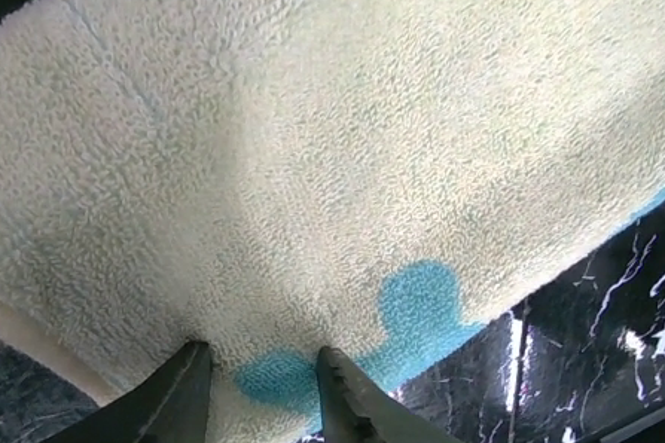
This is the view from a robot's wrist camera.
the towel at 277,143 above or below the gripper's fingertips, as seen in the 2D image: Above.
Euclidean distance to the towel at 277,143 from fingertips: 2 in.
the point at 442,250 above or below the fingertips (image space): Above.
